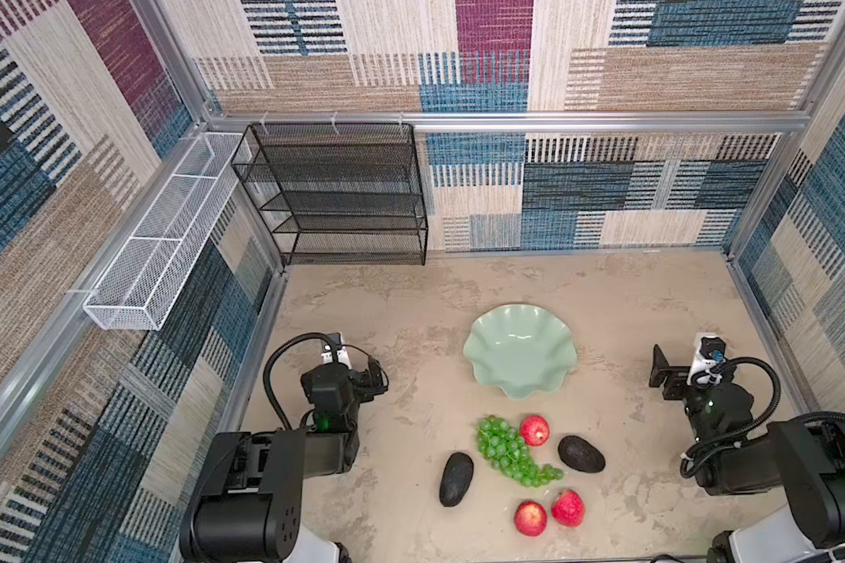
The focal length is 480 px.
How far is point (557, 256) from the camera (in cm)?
126.7
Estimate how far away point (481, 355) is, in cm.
103.2
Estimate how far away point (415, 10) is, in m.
0.816
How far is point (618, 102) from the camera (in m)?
0.965
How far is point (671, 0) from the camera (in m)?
0.812
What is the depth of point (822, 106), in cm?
93.5
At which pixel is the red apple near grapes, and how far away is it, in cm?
(535, 430), 87.8 cm
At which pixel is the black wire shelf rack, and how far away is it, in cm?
(327, 194), 112.2 cm
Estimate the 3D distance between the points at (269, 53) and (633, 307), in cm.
91.1
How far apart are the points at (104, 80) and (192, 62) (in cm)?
19.7
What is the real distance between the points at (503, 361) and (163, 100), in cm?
79.9
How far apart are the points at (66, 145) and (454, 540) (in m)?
0.823
